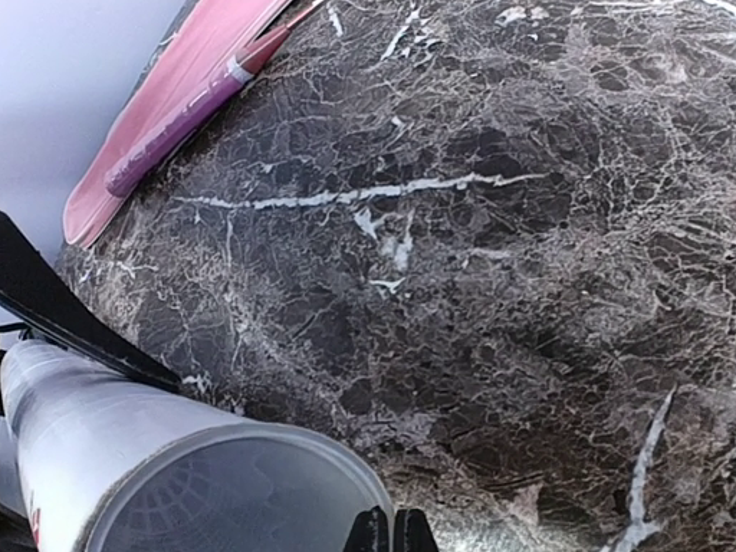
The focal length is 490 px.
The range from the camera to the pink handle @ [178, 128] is 14.3 inches.
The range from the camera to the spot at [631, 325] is 5.9 inches.
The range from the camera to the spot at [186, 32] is 17.0 inches.
